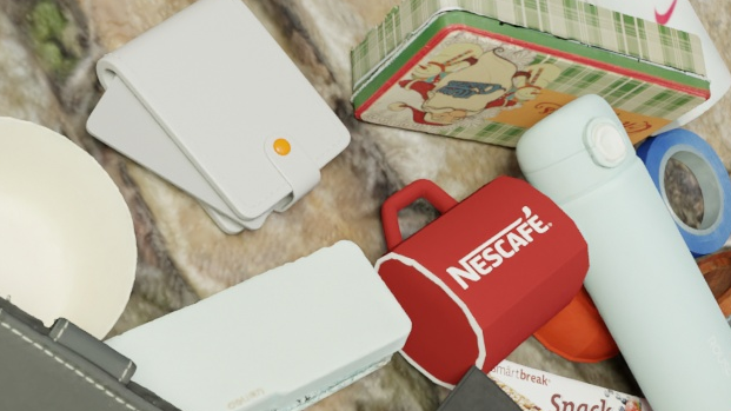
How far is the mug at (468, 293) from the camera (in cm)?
62.1
